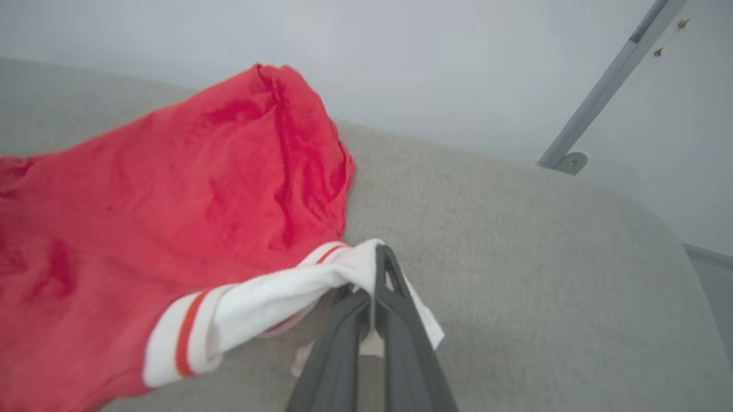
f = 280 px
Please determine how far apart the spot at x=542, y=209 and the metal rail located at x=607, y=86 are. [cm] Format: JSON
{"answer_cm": 27.8}
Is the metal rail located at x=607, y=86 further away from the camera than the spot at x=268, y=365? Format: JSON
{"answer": true}
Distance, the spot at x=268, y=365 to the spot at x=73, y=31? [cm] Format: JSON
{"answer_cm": 64.5}
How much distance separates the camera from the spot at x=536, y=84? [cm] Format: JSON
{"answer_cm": 37.5}
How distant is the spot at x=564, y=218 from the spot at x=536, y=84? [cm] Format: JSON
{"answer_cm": 20.8}
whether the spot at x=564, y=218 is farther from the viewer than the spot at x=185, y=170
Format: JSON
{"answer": true}
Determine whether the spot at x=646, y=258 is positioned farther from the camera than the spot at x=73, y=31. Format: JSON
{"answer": false}
